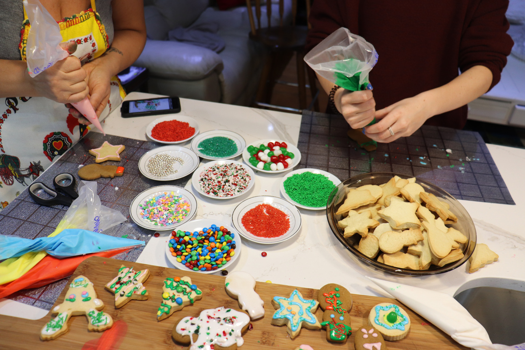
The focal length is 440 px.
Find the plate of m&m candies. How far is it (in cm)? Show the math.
Pixel: (203, 246)
Opposite edges: (165, 249), (240, 242)
Apparent size = sqrt((240 - 165)**2 + (249 - 242)**2) = 75 px
Physical size ~ 12.2 cm
Depth = focal length * physical size / apparent size = 440 * 12.2 / 75 = 71.6 cm
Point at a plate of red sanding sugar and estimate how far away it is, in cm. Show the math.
Pixel: (267, 219)
Opposite edges: (231, 217), (300, 222)
Apparent size = sqrt((300 - 231)**2 + (222 - 217)**2) = 69 px
Physical size ~ 12.2 cm
Depth = focal length * physical size / apparent size = 440 * 12.2 / 69 = 77.8 cm
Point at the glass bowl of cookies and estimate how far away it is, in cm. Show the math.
Pixel: (401, 224)
Opposite edges: (328, 202), (474, 246)
Apparent size = sqrt((474 - 328)**2 + (246 - 202)**2) = 152 px
Physical size ~ 24.7 cm
Depth = focal length * physical size / apparent size = 440 * 24.7 / 152 = 71.5 cm
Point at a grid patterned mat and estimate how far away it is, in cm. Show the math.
Pixel: (406, 157)
Opposite edges: (299, 138), (501, 176)
Apparent size = sqrt((501 - 299)**2 + (176 - 138)**2) = 206 px
Physical size ~ 45.1 cm
Depth = focal length * physical size / apparent size = 440 * 45.1 / 206 = 96.3 cm
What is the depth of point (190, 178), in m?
0.873
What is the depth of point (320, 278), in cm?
68.7
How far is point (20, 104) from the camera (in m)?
0.841
